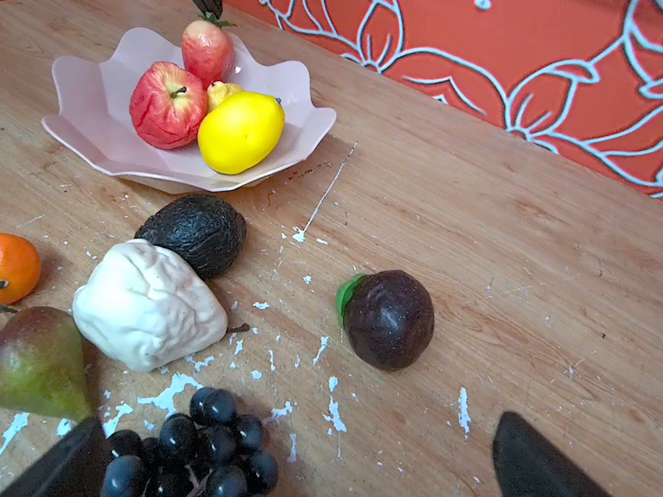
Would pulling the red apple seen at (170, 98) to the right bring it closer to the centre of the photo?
yes

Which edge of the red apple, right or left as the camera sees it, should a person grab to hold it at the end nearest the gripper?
right

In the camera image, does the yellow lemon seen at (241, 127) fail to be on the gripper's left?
no

